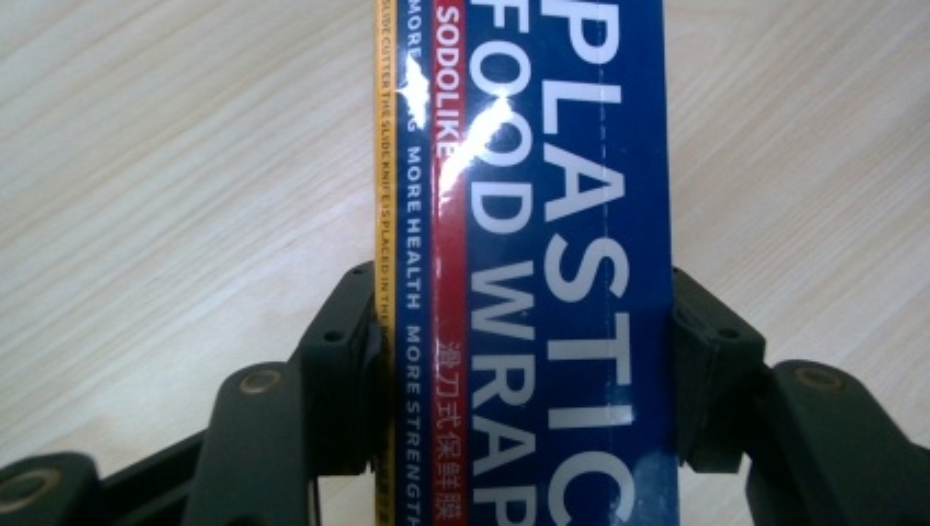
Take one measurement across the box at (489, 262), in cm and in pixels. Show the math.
Real span ≈ 5.1 cm
Edge pixels: (375, 264), (669, 261)
Apparent span = √((669 - 375)² + (264 - 261)²) = 294 px
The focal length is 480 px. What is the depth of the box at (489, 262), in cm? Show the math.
Depth = focal length × real span / apparent span = 480 × 5.1 / 294 = 8.3 cm
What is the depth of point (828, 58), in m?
0.181
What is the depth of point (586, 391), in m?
0.078
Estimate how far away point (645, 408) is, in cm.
7.9
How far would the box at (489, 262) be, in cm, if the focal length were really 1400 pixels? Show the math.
Depth = focal length × real span / apparent span = 1400 × 5.1 / 294 = 24.3 cm
